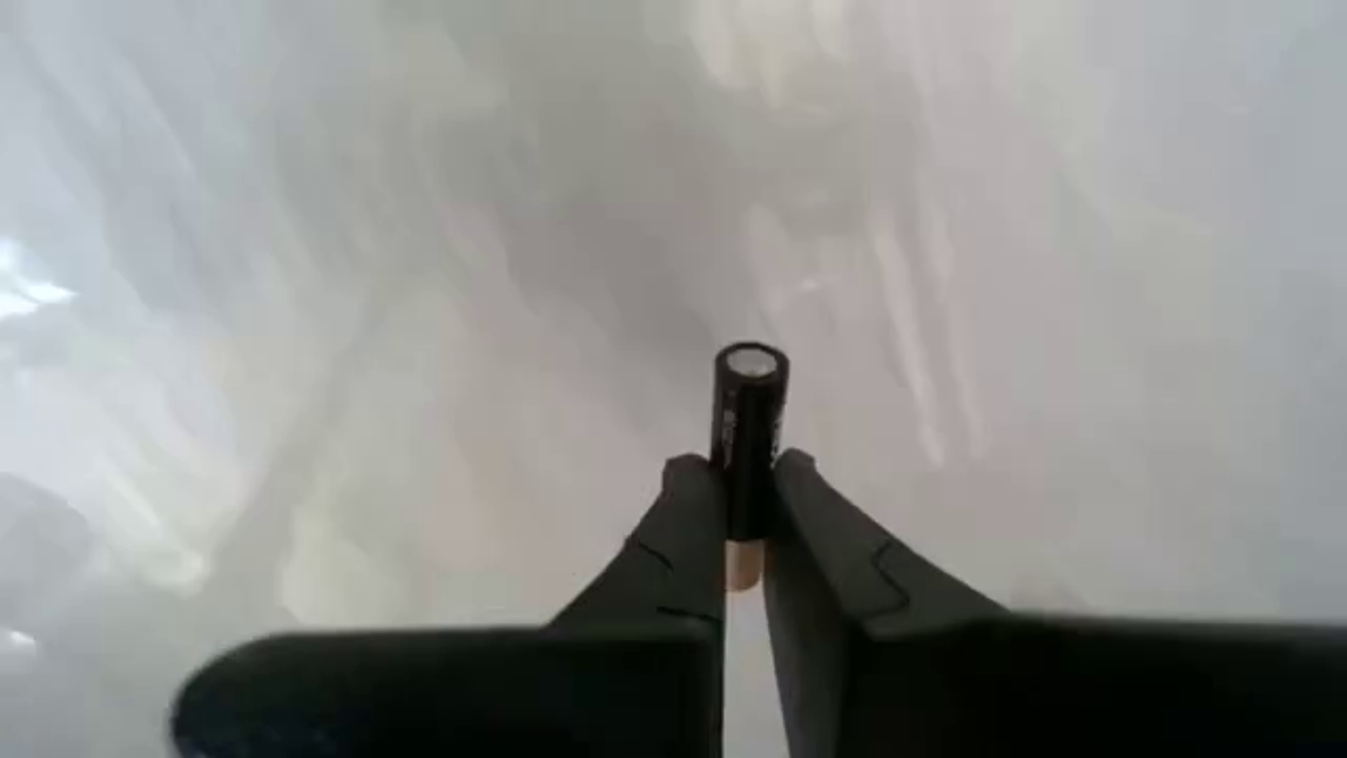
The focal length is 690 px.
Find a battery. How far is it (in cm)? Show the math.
Location: (748, 432)
Edge pixels: (743, 542), (752, 342)
Span in the image = √((752 - 743)² + (542 - 342)²) = 200 px
Physical span ≈ 2.8 cm
Depth = focal length × physical span / span in the image = 690 × 2.8 / 200 = 9.7 cm
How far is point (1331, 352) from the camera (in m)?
0.147
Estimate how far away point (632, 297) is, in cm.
12.1
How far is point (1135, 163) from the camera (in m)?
0.119
